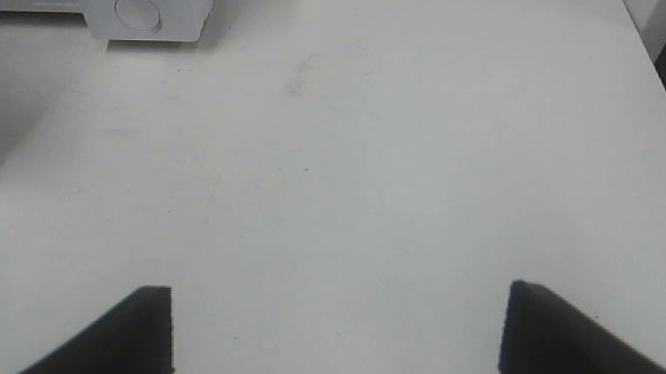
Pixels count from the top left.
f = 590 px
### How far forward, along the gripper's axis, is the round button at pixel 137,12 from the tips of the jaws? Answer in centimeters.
Measured along the approach axis, the fingertips are short of the round button at pixel 137,12 by 40.7 centimeters.

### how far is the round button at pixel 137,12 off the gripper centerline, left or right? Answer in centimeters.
The lateral offset of the round button at pixel 137,12 from the gripper fingertips is 15.6 centimeters left.

